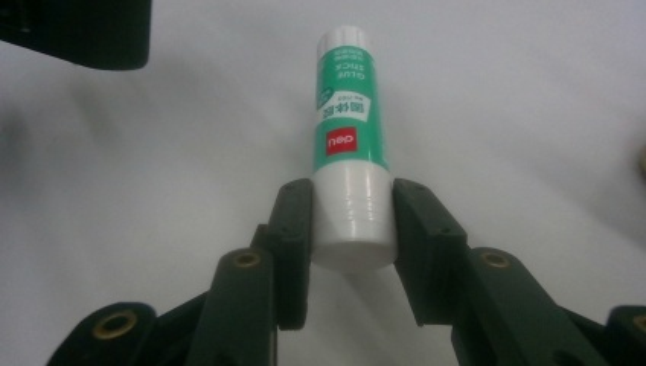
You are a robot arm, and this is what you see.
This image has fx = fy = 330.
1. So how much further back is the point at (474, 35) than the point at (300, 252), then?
13.3 centimetres.
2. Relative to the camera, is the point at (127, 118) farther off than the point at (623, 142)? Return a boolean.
True
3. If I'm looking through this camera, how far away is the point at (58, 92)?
19.0 centimetres.
